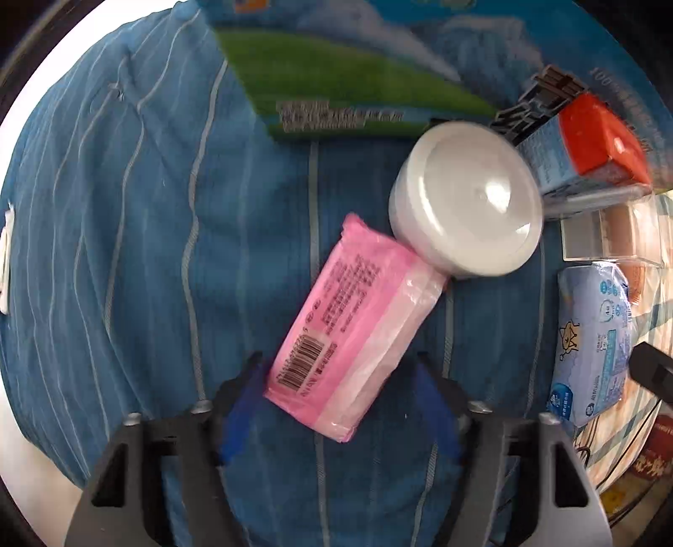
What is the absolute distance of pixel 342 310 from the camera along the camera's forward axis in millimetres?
105

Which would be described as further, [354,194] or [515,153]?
[354,194]

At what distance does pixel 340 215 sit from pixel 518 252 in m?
0.081

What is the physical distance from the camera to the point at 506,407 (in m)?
0.118

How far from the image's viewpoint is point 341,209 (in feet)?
0.392

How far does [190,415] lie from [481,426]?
9.1 centimetres

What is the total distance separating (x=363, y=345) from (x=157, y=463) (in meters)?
0.091

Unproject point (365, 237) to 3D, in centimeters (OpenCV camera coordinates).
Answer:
(1.2, -1.9, 10.3)

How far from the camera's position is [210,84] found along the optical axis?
0.381 ft

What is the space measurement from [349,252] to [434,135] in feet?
0.192

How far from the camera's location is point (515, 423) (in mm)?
59

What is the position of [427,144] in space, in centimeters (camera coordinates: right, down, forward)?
(3.4, -5.1, 8.1)

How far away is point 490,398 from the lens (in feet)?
0.388

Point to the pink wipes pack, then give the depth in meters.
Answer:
(353, 328), 0.104 meters

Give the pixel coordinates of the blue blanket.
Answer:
(147, 252)

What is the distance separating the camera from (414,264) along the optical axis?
0.330 ft

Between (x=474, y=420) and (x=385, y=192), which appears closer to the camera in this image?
(x=474, y=420)

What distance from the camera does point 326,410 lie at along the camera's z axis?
105mm
